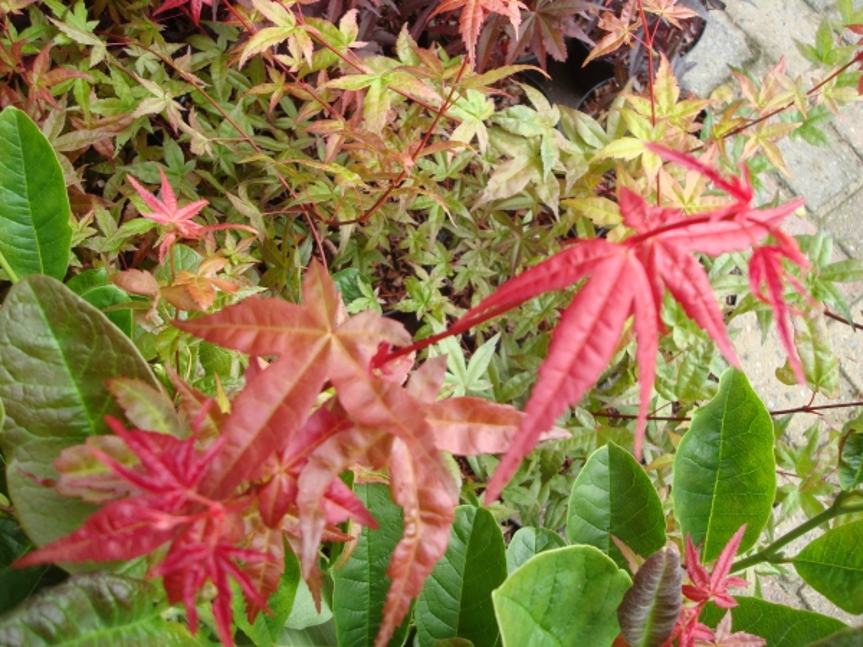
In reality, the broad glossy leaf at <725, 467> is 33 mm wide.
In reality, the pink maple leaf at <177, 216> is 48 mm wide.
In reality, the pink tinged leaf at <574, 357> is 12 mm wide.
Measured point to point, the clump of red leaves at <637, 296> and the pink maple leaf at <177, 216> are 196 mm apart.
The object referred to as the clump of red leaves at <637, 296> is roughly 98 mm long.
